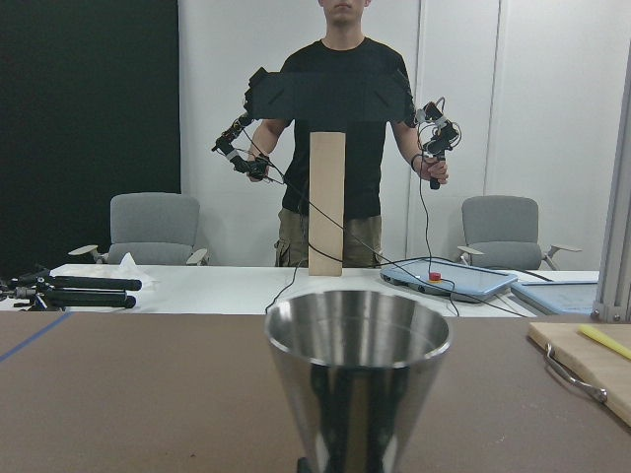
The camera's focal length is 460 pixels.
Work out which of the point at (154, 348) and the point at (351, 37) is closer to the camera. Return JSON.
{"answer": "point at (154, 348)"}
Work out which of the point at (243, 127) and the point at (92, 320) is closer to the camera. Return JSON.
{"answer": "point at (92, 320)"}
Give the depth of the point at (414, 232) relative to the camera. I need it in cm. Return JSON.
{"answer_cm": 259}
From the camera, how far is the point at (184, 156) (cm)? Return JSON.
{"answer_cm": 247}
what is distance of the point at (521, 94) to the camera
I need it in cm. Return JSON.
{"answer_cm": 248}
